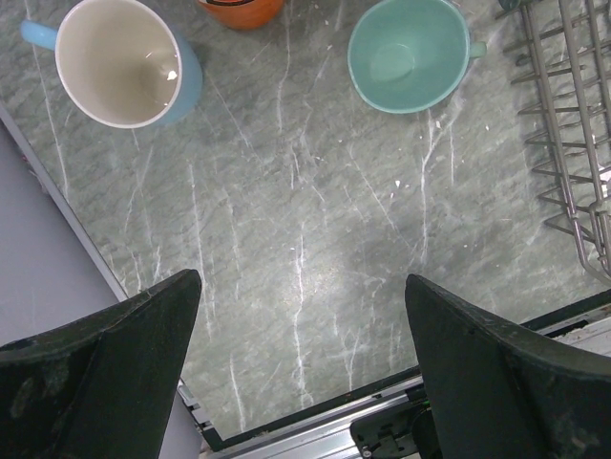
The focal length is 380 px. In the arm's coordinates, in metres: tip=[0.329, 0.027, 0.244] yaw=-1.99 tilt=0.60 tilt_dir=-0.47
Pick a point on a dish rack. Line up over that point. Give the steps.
Dish rack: at (558, 74)
Spot straight below the gripper: (302, 189)
Error right in the image ≈ 0.193 m
Error up in the image ≈ 0.098 m
Image right, in the arm's axes = (cos(yaw), sin(yaw)) = (cos(-1.99), sin(-1.99)) = (-0.407, -0.913)
Image up, in the arm's axes = (-sin(yaw), cos(yaw)) = (0.913, -0.407)
Move = error right × image right + error up × image up = 0.193 × (-0.407, -0.913) + 0.098 × (0.913, -0.407) = (0.011, -0.216) m
Target = tip + move = (0.329, 0.027) + (0.011, -0.216) = (0.340, -0.189) m
Length of the move = √(0.011² + (-0.216)²) = 0.216 m
Lined up before the move (within 0.02 m)? 0.216 ≥ 0.02, so no
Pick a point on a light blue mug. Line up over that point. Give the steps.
Light blue mug: at (130, 72)
Spot straight below the gripper: (302, 189)
Error right in the image ≈ -0.155 m
Error up in the image ≈ 0.108 m
Image right, in the arm's axes = (cos(yaw), sin(yaw)) = (cos(-1.99), sin(-1.99)) = (-0.407, -0.913)
Image up, in the arm's axes = (-sin(yaw), cos(yaw)) = (0.913, -0.407)
Move = error right × image right + error up × image up = -0.155 × (-0.407, -0.913) + 0.108 × (0.913, -0.407) = (0.162, 0.098) m
Target = tip + move = (0.329, 0.027) + (0.162, 0.098) = (0.491, 0.125) m
Length of the move = √(0.162² + 0.098²) = 0.189 m
Lined up before the move (within 0.02 m)? 0.189 ≥ 0.02, so no
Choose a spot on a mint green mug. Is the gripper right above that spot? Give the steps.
Mint green mug: at (410, 48)
Spot straight below the gripper: (302, 189)
Error right in the image ≈ 0.099 m
Error up in the image ≈ 0.129 m
Image right, in the arm's axes = (cos(yaw), sin(yaw)) = (cos(-1.99), sin(-1.99)) = (-0.407, -0.913)
Image up, in the arm's axes = (-sin(yaw), cos(yaw)) = (0.913, -0.407)
Move = error right × image right + error up × image up = 0.099 × (-0.407, -0.913) + 0.129 × (0.913, -0.407) = (0.077, -0.143) m
Target = tip + move = (0.329, 0.027) + (0.077, -0.143) = (0.406, -0.116) m
Length of the move = √(0.077² + (-0.143)²) = 0.162 m
Lined up (within 0.02 m)? 0.162 ≥ 0.02, so no
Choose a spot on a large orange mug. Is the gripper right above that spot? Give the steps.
Large orange mug: at (242, 14)
Spot straight below the gripper: (302, 189)
Error right in the image ≈ -0.044 m
Error up in the image ≈ 0.141 m
Image right, in the arm's axes = (cos(yaw), sin(yaw)) = (cos(-1.99), sin(-1.99)) = (-0.407, -0.913)
Image up, in the arm's axes = (-sin(yaw), cos(yaw)) = (0.913, -0.407)
Move = error right × image right + error up × image up = -0.044 × (-0.407, -0.913) + 0.141 × (0.913, -0.407) = (0.147, -0.017) m
Target = tip + move = (0.329, 0.027) + (0.147, -0.017) = (0.476, 0.010) m
Length of the move = √(0.147² + (-0.017)²) = 0.148 m
Lined up (within 0.02 m)? 0.148 ≥ 0.02, so no
